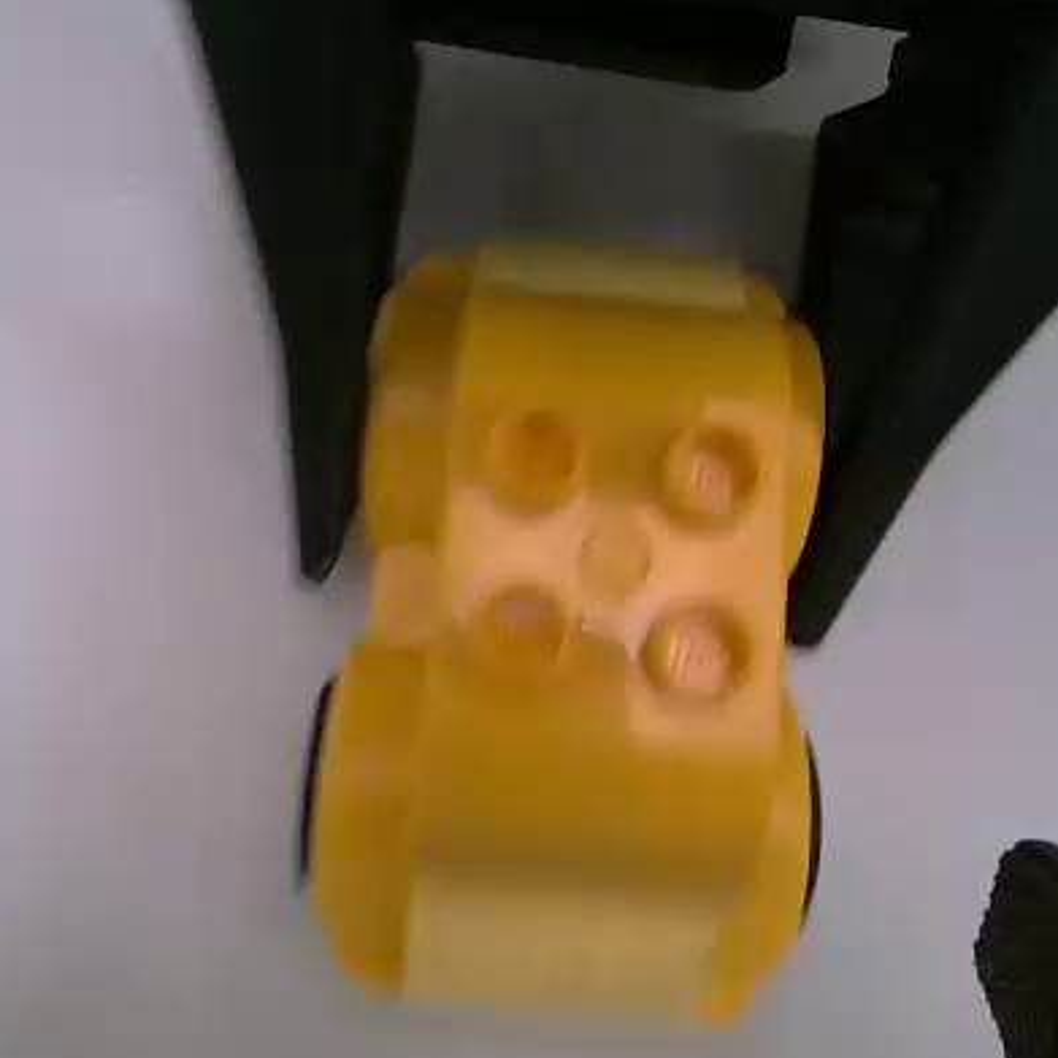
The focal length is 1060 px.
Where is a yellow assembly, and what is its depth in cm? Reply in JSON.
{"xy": [564, 791], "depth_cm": 9.6}
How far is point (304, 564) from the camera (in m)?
0.136
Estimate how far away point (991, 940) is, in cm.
9.4
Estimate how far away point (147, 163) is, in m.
0.165
